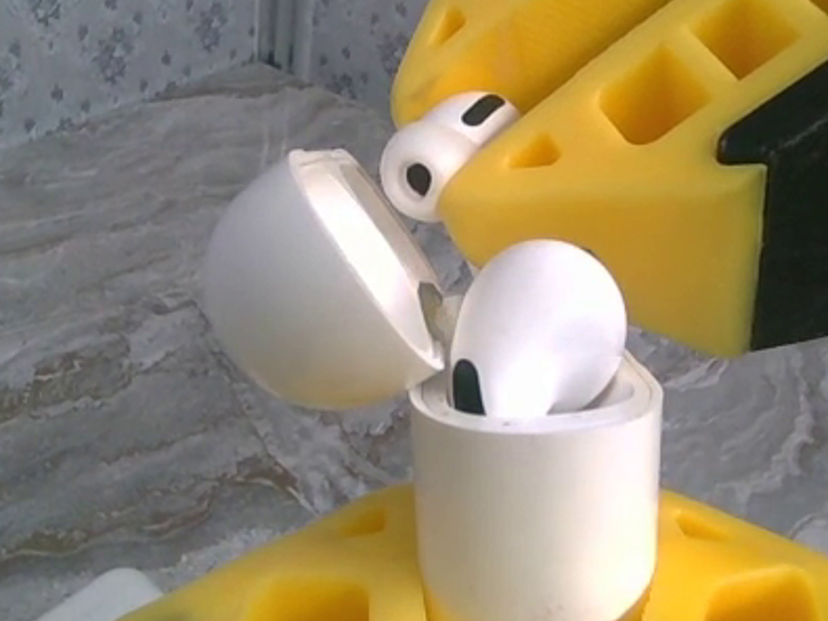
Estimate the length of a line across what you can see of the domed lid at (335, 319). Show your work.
Actual span ≈ 2.1 cm
Endpoints: (245, 189), (391, 400)
Span in the image = sqrt((391 - 245)^2 + (400 - 189)^2) = 257 px
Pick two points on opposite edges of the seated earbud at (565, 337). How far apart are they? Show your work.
Actual span ≈ 1.5 cm
Endpoints: (460, 317), (623, 349)
Span in the image = sqrt((623 - 460)^2 + (349 - 317)^2) = 166 px
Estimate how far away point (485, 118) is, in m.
0.103
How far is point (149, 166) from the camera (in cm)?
62.9
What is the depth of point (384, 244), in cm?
6.4
